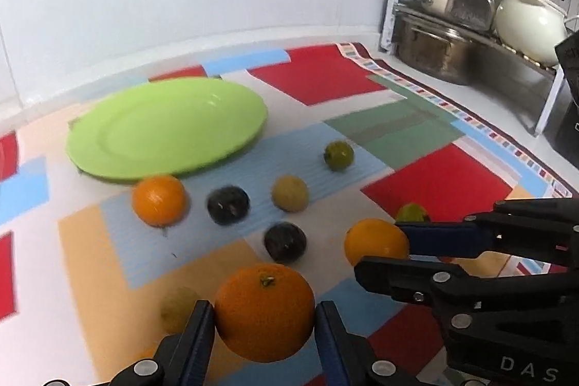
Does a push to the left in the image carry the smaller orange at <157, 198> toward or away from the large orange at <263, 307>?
Away from
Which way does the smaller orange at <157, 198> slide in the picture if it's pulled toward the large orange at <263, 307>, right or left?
Right
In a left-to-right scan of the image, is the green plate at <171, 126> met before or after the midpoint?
Before
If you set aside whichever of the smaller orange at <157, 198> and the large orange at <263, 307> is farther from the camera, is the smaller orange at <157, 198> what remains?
No
